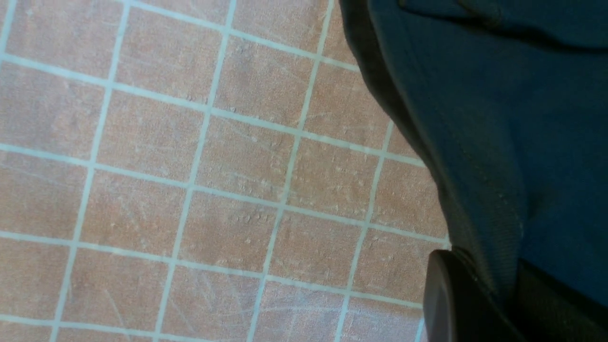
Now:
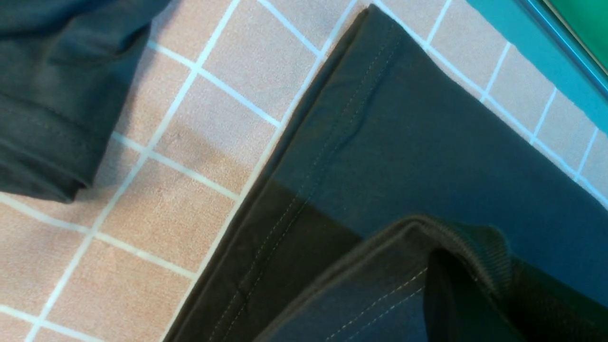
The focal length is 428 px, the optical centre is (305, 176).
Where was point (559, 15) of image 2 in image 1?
out of view
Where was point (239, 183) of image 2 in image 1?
out of view
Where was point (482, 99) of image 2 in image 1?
out of view
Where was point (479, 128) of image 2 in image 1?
out of view
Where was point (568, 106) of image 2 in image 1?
out of view
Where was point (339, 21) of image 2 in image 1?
out of view
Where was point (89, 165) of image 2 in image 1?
out of view
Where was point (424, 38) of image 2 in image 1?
out of view
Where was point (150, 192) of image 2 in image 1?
out of view
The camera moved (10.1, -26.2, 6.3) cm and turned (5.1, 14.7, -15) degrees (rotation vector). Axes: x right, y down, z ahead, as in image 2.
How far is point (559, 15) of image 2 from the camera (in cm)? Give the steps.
Match in image 1: out of view, so can't triangulate
Depth by eye ≈ 24.7 cm
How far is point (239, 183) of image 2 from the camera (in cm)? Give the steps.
Match in image 1: out of view, so can't triangulate
Depth by eye ≈ 19.2 cm
